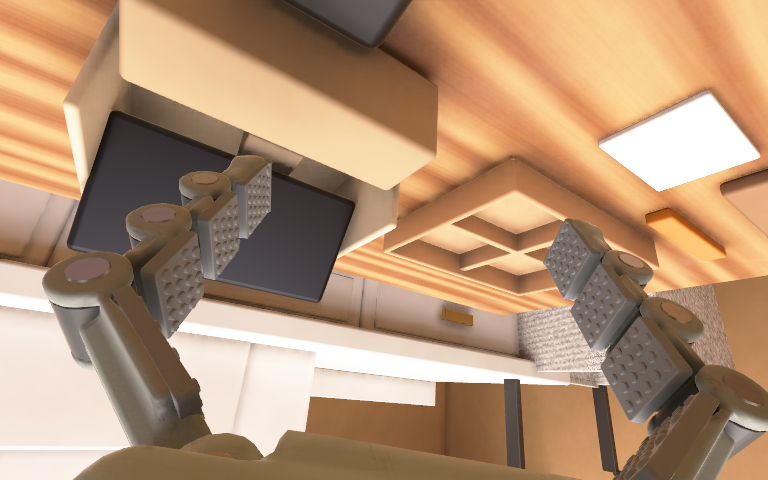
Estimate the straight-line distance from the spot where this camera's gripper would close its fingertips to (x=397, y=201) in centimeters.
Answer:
10.5

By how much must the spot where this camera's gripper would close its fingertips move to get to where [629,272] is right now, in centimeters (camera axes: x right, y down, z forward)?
(6.5, 2.1, -3.2)

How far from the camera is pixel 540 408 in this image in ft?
7.995

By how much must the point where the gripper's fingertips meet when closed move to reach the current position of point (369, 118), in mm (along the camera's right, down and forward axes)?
(-19, -49, 32)

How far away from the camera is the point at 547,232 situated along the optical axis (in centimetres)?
37.8

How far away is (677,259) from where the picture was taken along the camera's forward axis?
45.3 cm

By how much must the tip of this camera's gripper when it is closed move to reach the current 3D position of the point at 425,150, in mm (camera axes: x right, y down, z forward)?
(10, -37, 50)

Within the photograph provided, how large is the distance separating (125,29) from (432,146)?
0.468 feet

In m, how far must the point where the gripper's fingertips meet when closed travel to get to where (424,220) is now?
0.217

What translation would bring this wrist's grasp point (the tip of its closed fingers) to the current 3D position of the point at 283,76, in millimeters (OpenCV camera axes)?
(-56, -60, 10)

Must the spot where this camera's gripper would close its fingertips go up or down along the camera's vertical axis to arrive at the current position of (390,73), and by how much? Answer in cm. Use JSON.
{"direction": "up", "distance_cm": 7.9}

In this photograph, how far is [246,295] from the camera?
0.955 metres

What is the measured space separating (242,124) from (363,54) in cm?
7.2

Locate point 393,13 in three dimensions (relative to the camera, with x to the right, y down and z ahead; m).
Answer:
(0.004, -0.100, 0.163)

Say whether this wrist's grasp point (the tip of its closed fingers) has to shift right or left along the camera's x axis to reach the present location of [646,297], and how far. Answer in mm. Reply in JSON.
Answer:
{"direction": "right", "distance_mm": 65}

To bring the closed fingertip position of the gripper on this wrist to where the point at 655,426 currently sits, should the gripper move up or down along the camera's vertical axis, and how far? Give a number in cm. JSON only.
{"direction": "down", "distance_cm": 5.8}

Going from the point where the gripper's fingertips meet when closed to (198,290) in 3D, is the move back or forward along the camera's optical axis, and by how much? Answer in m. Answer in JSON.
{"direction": "back", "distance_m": 0.047}

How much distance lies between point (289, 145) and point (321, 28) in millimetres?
60

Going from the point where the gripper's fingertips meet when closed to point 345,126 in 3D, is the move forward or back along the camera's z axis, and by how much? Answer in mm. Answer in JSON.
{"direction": "forward", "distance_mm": 34}

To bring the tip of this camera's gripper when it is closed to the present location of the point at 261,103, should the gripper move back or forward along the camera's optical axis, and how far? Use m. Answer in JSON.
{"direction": "forward", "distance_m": 0.024}
